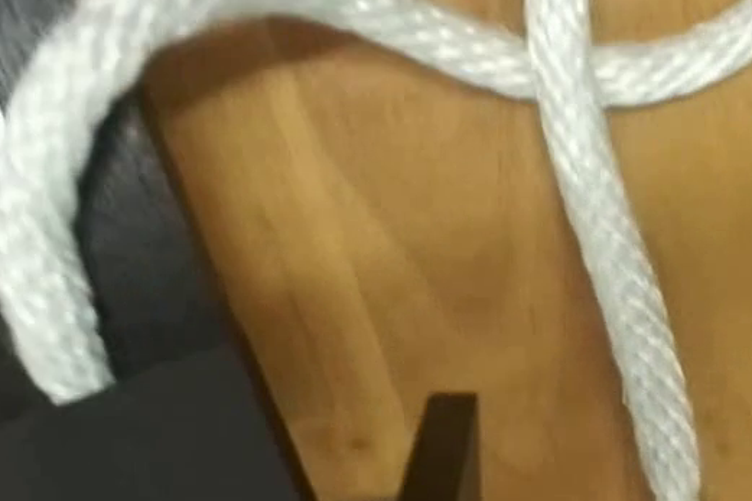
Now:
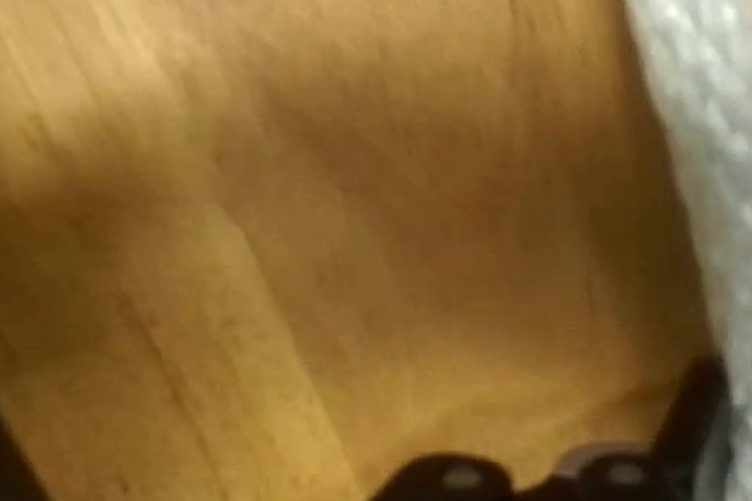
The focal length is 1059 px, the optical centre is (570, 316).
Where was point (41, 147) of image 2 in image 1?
[260, 223]
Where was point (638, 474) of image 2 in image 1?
on the gripper
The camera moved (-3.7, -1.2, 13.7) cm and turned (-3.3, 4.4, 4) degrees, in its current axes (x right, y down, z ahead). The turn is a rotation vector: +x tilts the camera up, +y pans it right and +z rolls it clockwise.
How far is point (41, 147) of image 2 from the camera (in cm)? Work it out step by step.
Same point in image 1: (260, 223)
Lens distortion: small
Corrected for the turn = (260, 223) rotated by (3.3, -4.4, -4) degrees = (159, 183)
Disparity in x = 159 - 41 = 118 px
Pixels from centre = 159 - 570 = -411 px
Depth = (focal length · move right - pixels from centre · move ahead) / disparity = (1059 · (-3.7) - (-411) · 13.7) / 118 = (-3918.3 - (-5630.7)) / 118 = 1712.4 / 118 = 14.5 cm
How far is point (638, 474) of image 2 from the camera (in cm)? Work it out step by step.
Same point in image 1: it moves with the camera, so can't triangulate
Depth ≈ 12.7 cm
